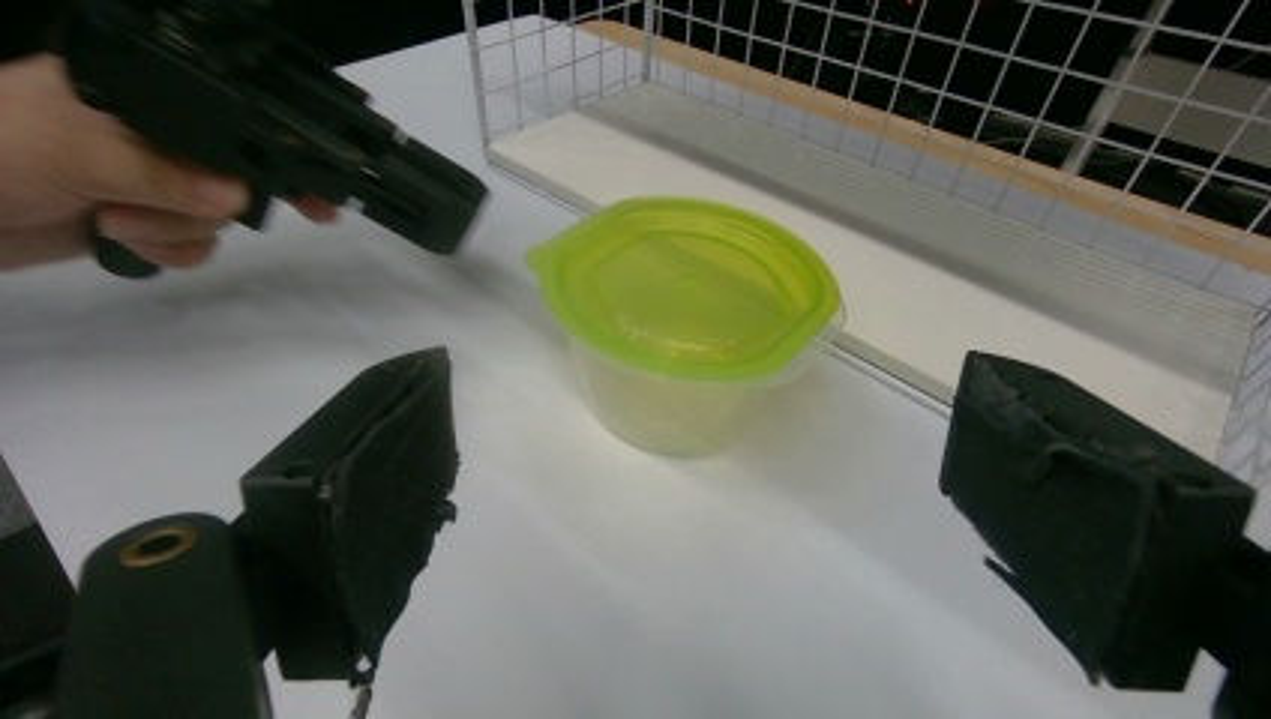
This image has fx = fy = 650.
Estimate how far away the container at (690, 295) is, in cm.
24.8
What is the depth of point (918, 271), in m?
0.327
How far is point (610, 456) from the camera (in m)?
0.253
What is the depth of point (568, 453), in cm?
25.3
